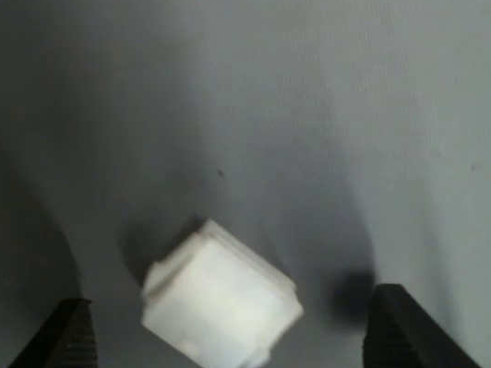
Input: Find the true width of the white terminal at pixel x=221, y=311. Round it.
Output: A gripper closing on the white terminal at pixel x=221, y=311 needs an opening of about 0.03 m.
